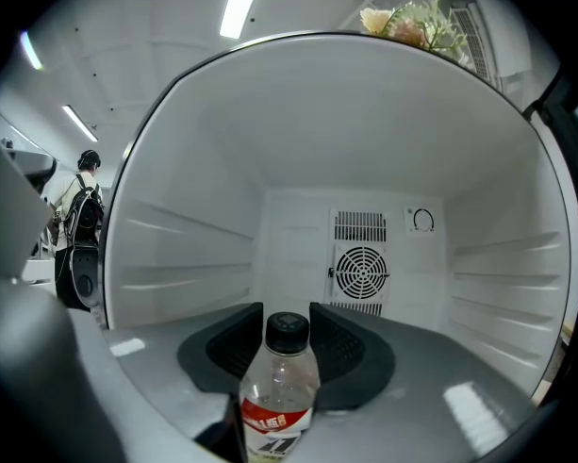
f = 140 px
Question: In the actual world, the spot at (239, 238) is how far from the round fan grille at (361, 271), in metres? Return JSON.
Answer: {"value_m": 0.189}

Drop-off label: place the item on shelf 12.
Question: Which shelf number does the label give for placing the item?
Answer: The label says shelf 12.

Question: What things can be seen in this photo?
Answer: A bottle, gripper jaws, a white fridge-like compartment, a round vent, flowers, ceiling lights and a person

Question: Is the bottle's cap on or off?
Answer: The cap is on the bottle.

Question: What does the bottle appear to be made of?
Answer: Clear plastic

Question: Judging from the image, how far is the spot at (392, 117) from the spot at (397, 182), in metres? Return JSON.
Answer: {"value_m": 0.121}

